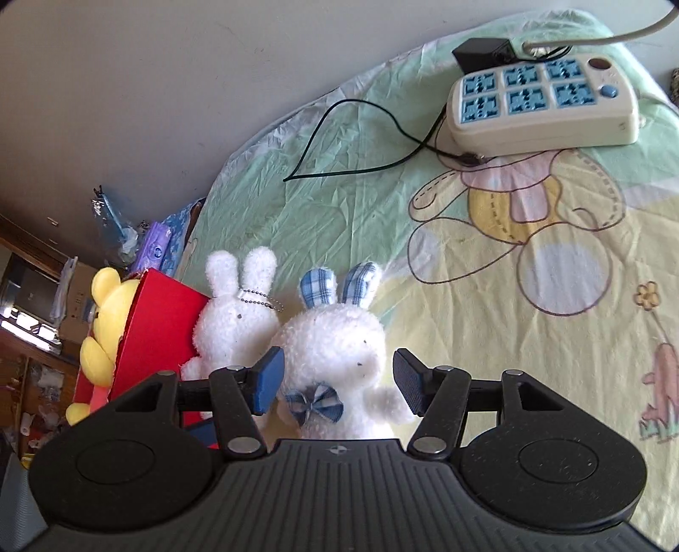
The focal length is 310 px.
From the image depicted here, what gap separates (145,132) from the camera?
24.62 inches

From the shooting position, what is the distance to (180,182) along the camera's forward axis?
0.81 meters

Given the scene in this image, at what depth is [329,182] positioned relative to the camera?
35.9cm

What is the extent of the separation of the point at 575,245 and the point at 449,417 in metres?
0.16

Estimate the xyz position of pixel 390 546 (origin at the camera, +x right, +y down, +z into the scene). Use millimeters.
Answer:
(7, 39, 33)

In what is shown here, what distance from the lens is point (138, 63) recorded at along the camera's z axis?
17.02 inches

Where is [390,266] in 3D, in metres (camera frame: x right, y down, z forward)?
(0.040, -0.008, 0.250)

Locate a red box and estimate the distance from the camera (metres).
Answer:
[164, 316], 0.255 metres

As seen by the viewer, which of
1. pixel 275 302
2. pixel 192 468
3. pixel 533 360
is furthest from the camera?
pixel 275 302

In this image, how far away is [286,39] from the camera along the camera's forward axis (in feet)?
1.29

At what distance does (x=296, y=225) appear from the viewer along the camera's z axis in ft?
1.19

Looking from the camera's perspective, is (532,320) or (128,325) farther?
(128,325)

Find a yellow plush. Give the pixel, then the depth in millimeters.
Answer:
(106, 314), 222 millimeters

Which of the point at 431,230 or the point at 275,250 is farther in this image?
the point at 275,250

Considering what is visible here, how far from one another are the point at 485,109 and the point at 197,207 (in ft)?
2.29

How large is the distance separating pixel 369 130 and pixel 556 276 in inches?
10.99

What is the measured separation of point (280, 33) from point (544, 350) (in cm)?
52.9

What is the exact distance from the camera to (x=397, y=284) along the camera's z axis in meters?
0.24

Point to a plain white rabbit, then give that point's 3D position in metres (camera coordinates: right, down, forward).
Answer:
(236, 314), at (-0.084, 0.032, 0.247)

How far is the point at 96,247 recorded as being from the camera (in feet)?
4.83
